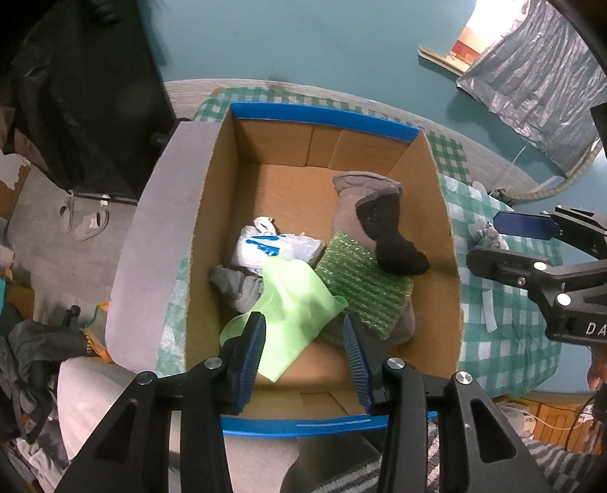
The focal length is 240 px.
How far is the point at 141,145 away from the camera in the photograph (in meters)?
0.773

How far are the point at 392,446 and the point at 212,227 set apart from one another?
21.3 cm

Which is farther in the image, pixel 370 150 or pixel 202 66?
pixel 202 66

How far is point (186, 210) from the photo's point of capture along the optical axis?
0.936ft

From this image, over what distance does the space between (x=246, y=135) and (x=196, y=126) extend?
0.471 feet

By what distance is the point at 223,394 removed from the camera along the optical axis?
0.064 metres

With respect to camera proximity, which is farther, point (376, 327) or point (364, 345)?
point (376, 327)

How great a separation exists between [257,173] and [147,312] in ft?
0.769

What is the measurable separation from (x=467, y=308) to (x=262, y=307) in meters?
0.304

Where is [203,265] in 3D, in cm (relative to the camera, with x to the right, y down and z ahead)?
(-8.6, 1.6, 18.9)

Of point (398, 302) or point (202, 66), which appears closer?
point (398, 302)

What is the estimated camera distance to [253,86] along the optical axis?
80.9cm

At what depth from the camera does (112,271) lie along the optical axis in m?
0.889

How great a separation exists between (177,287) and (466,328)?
16.12 inches

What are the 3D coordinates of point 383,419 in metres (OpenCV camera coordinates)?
(0.064, 0.138, 0.145)

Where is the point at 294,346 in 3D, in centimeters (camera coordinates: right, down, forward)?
(-1.0, 10.9, 24.2)

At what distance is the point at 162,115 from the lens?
0.843m

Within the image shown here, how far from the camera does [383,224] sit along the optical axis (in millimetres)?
223

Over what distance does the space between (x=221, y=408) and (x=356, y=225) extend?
217mm

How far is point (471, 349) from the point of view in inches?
10.73

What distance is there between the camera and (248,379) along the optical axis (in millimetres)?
77

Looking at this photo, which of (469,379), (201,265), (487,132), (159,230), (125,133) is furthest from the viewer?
(487,132)

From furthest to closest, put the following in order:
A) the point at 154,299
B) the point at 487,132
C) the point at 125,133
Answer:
the point at 487,132
the point at 125,133
the point at 154,299
